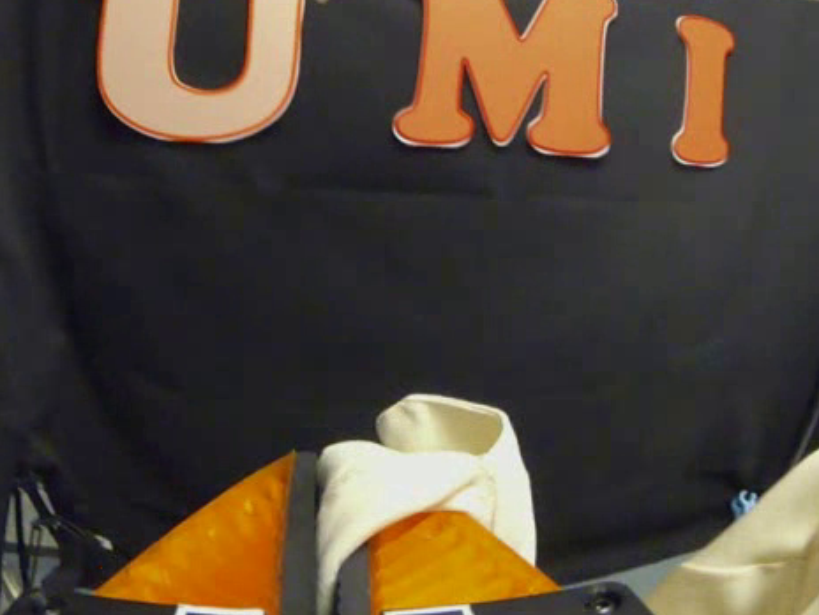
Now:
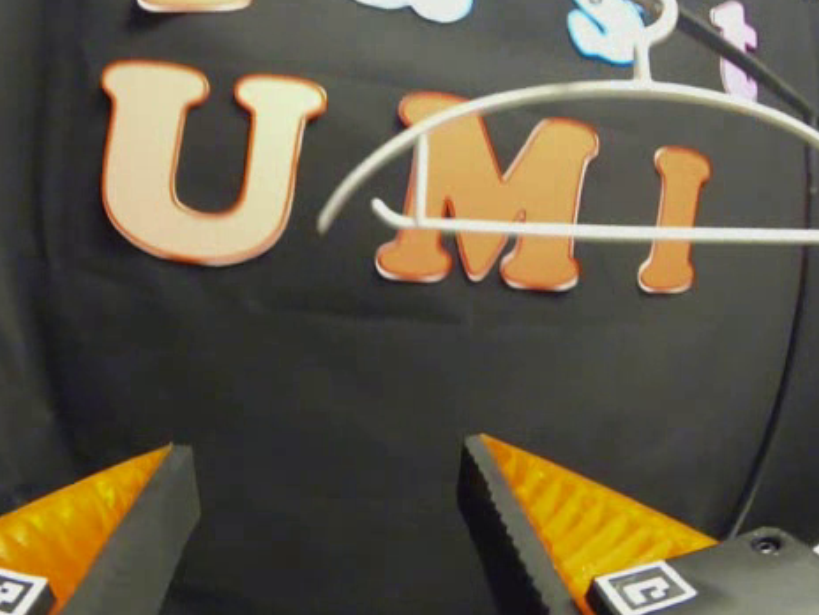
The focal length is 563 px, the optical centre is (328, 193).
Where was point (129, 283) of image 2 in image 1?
[133, 178]
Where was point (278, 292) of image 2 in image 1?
[292, 176]
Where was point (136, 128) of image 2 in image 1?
[129, 9]
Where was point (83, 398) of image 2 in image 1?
[98, 316]
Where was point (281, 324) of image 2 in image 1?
[297, 205]
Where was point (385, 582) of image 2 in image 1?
hidden
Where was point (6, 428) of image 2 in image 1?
[16, 355]
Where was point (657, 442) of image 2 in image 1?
[709, 332]
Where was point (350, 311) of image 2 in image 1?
[370, 187]
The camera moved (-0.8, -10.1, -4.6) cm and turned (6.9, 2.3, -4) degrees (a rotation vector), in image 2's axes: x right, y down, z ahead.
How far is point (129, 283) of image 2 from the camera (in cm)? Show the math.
In image 1: (133, 178)
Lens distortion: too large to triangulate
Depth ~ 73.1 cm
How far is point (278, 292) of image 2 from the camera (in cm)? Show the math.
In image 1: (292, 176)
Lens distortion: too large to triangulate
Depth ~ 73.8 cm
